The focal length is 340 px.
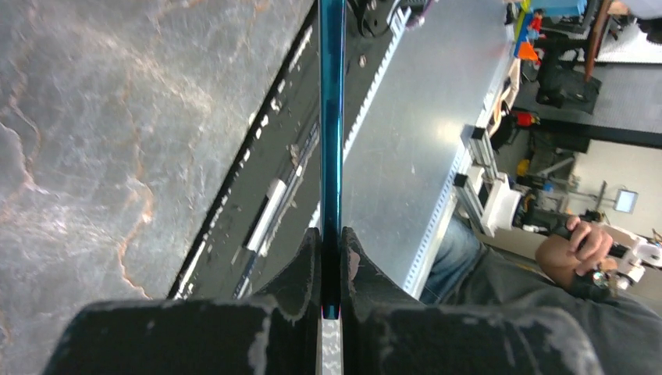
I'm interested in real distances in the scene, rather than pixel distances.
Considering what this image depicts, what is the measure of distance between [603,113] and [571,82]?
48.1 centimetres

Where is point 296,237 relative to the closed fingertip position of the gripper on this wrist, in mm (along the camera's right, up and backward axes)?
(-40, -33, -205)

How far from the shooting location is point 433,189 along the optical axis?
64.0 cm

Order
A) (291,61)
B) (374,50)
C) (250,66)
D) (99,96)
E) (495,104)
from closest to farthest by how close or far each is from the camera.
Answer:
(99,96), (250,66), (291,61), (374,50), (495,104)

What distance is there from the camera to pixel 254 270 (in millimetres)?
318

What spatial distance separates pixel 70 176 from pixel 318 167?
21.1 centimetres

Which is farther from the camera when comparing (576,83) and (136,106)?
(576,83)

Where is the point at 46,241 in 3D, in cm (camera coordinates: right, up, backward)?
(-16.4, -3.0, -18.8)

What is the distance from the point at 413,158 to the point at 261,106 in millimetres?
312

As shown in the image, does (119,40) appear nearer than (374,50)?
Yes

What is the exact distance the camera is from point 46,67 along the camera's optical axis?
0.557 ft

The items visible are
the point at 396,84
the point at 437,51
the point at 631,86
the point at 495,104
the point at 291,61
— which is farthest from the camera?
the point at 631,86

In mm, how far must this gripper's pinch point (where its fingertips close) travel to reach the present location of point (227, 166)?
153

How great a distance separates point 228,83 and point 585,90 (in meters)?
4.312

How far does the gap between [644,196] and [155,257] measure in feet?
15.740

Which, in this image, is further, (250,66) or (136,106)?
(250,66)

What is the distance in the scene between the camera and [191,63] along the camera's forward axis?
0.226 m

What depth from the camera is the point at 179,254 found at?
257 millimetres

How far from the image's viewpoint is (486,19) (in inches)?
24.72

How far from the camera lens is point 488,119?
0.815m

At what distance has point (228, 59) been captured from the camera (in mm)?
247

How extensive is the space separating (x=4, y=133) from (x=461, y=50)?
1.958 ft

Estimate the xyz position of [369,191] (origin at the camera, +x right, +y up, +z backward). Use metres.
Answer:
(0.045, -0.004, -0.453)

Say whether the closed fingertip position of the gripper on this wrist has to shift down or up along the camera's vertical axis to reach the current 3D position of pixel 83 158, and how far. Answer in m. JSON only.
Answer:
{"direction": "up", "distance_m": 0.036}

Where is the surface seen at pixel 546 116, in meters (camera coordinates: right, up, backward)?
(2.356, 0.815, -3.760)

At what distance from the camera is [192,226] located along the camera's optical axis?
25.9 centimetres

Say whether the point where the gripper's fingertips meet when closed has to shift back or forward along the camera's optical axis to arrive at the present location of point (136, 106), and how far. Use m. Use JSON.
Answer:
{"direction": "forward", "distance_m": 0.057}
